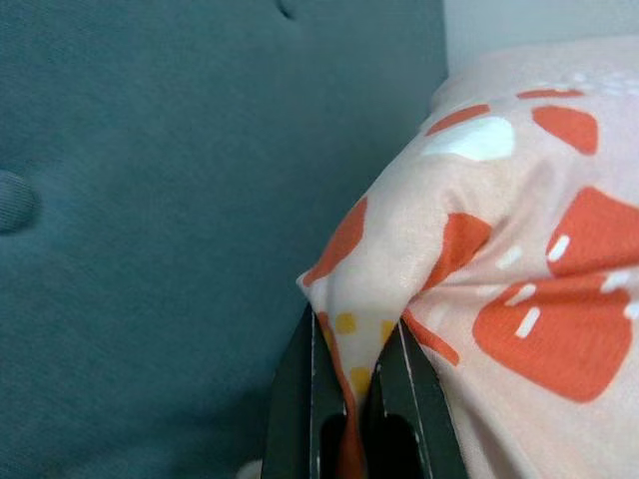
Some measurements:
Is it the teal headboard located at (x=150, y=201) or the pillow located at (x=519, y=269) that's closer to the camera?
That would be the pillow.
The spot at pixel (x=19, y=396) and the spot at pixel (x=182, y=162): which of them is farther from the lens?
I think the spot at pixel (x=182, y=162).
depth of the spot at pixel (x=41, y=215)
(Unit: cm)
The spot at pixel (x=41, y=215) sits about 13.3 cm away.
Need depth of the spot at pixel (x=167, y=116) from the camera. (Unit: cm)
I'd estimate 16.9 cm.
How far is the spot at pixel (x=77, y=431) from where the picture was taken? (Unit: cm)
Somewhere near 14.5 cm.
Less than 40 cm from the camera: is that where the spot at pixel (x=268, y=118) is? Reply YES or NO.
YES
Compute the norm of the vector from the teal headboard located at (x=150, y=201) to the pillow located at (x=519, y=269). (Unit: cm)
Roughly 13.7 cm in a straight line.
